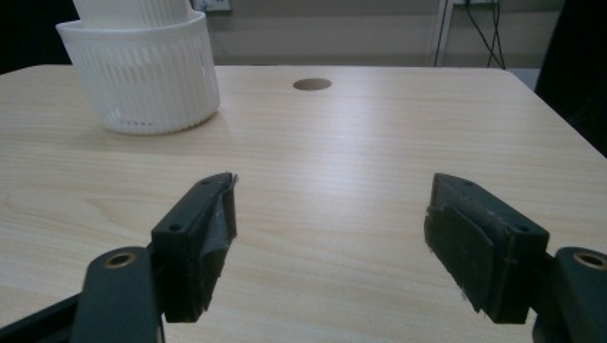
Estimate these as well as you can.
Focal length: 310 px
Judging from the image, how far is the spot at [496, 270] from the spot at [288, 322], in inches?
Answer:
3.8 inches.
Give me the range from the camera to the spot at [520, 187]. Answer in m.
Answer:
0.204 metres.
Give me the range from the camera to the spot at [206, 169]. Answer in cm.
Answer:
24.4 centimetres.
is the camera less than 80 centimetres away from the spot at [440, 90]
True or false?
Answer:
True.
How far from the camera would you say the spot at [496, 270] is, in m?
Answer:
0.070 metres.
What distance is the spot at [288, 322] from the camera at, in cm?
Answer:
13.8 centimetres.
